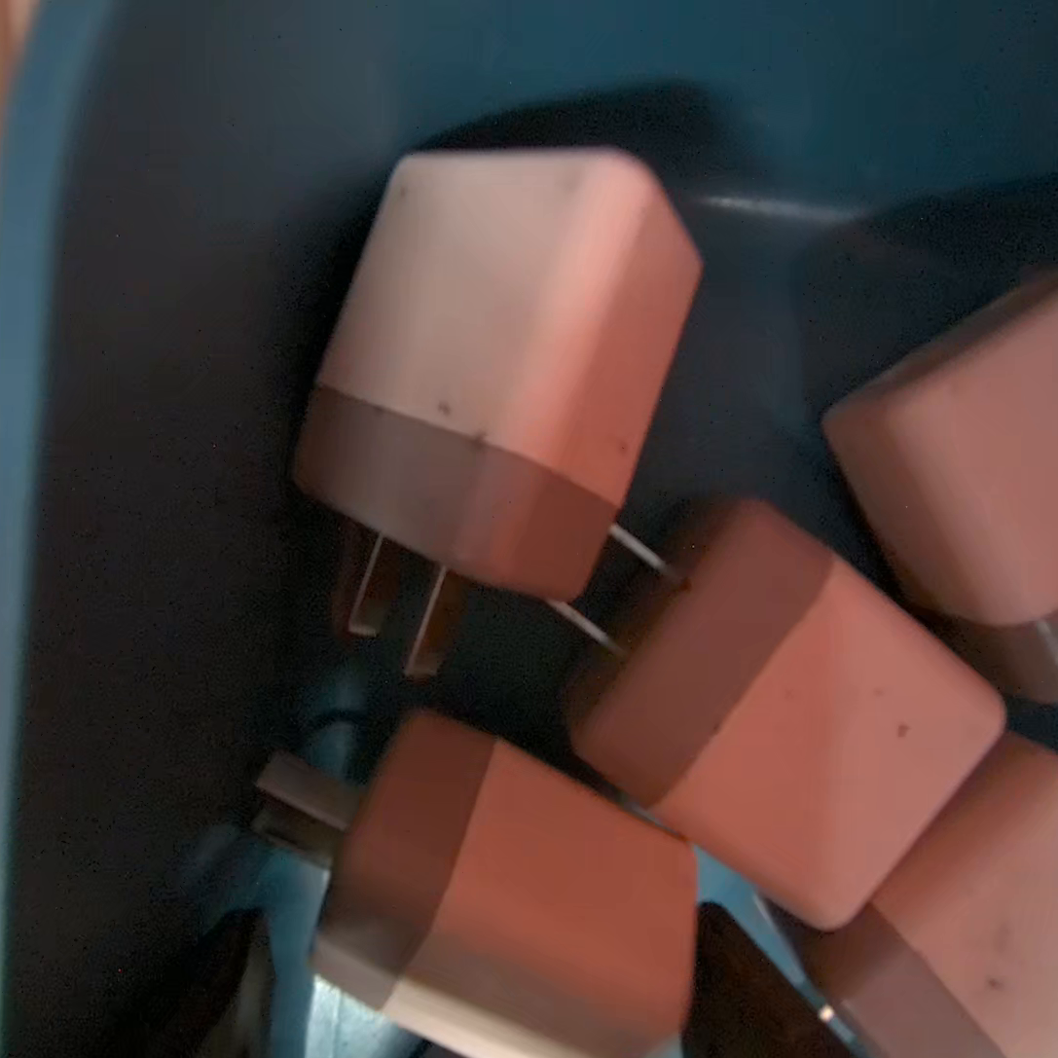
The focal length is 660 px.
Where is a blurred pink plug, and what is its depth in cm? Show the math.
Location: (510, 900)
Edge pixels: (261, 776), (686, 1013)
Size in the image = sqrt((686 - 261)^2 + (1013 - 776)^2) = 487 px
True size: about 6.0 cm
Depth = focal length * true size / size in the image = 660 * 6.0 / 487 = 8.1 cm
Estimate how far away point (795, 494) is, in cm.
10.7
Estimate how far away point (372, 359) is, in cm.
7.8
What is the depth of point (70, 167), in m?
0.049
